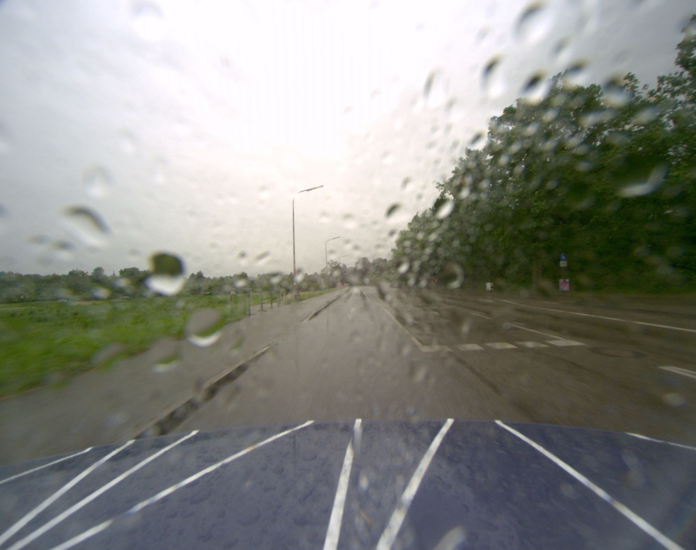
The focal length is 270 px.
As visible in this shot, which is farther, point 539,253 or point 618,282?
point 539,253

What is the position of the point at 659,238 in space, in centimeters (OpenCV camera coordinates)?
(2126, -244, 1773)

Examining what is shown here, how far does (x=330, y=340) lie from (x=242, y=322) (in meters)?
4.60

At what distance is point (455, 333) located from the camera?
8.39 meters

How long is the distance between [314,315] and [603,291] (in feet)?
73.0

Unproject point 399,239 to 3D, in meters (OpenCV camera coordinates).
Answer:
(10.05, -6.67, 51.92)

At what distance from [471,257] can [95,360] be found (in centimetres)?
3625

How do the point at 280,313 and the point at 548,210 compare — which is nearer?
the point at 280,313

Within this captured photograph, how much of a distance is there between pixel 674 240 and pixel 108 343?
29.1 m

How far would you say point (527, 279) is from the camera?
28547 millimetres

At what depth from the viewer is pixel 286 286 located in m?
59.8

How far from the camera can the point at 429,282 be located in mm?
53686

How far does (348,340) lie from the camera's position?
25.1ft

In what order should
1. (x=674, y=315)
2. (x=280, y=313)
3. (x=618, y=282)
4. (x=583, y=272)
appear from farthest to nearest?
(x=583, y=272)
(x=618, y=282)
(x=280, y=313)
(x=674, y=315)

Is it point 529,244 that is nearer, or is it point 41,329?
point 529,244

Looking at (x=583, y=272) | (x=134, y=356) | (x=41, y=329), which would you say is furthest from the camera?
(x=41, y=329)

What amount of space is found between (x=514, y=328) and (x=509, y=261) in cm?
2743

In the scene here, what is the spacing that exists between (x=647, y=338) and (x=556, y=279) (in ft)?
74.8

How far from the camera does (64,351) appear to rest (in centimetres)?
544

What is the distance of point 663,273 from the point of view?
16.6 meters

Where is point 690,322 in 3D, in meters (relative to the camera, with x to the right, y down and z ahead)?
(10.44, 1.46, 7.79)

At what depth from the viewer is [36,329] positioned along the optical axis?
28243 millimetres

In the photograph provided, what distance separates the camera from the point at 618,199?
623 inches
